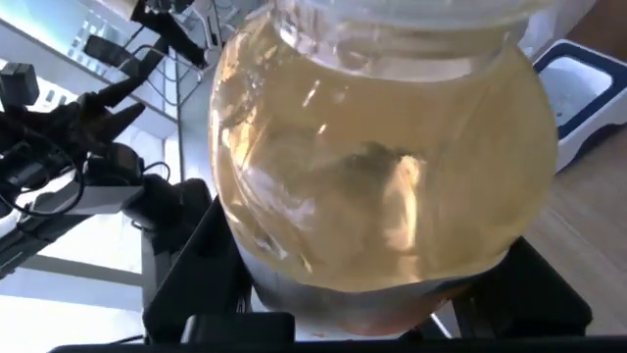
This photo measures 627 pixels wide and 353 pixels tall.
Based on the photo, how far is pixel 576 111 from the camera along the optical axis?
32.2 centimetres

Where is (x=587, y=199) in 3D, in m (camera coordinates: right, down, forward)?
(0.292, 0.026, 0.338)

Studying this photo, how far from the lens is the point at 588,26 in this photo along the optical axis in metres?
0.42

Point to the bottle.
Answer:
(381,168)

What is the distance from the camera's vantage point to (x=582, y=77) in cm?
33.0

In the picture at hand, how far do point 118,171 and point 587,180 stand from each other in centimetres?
63.1

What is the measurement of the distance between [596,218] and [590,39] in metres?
0.24

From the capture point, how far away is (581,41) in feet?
1.36

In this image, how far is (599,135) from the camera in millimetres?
355

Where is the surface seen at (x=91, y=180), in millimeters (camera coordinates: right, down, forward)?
(-343, 9, 496)

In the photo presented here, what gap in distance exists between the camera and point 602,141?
1.154 ft

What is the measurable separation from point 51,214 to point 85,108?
170 millimetres

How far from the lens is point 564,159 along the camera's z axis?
33.1 cm

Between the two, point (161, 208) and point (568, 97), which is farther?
point (161, 208)

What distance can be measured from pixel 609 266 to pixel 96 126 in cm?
65.0

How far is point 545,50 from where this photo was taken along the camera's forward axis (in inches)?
15.21

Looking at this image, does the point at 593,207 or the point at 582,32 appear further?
the point at 582,32
